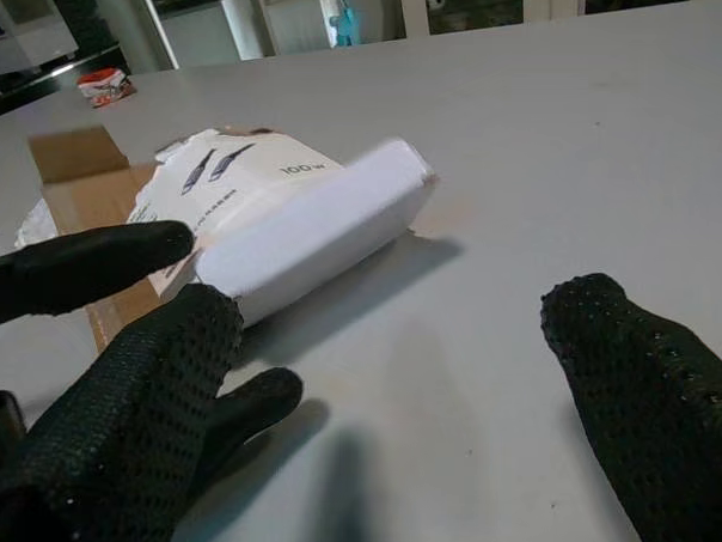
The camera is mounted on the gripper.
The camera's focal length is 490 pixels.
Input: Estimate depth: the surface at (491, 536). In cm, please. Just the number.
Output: 11.8
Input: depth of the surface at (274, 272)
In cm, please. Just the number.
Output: 16.4
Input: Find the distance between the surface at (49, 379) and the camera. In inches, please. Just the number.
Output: 8.3
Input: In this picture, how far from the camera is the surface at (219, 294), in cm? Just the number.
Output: 9.4
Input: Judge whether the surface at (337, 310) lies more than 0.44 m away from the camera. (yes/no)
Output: no
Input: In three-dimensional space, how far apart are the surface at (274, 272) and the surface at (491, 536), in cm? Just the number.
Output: 10.1
